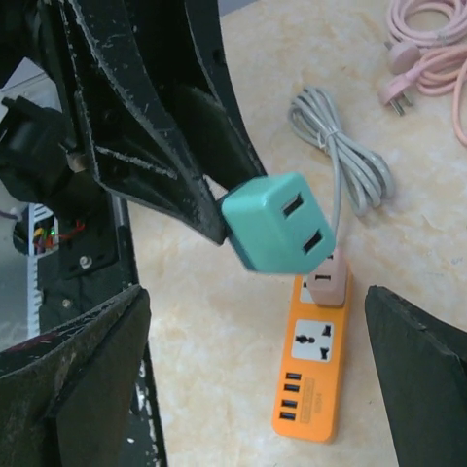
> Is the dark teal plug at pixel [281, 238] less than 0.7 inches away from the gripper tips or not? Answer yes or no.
no
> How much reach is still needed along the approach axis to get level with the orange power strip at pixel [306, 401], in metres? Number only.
0.036
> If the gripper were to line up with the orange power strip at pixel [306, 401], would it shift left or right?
right
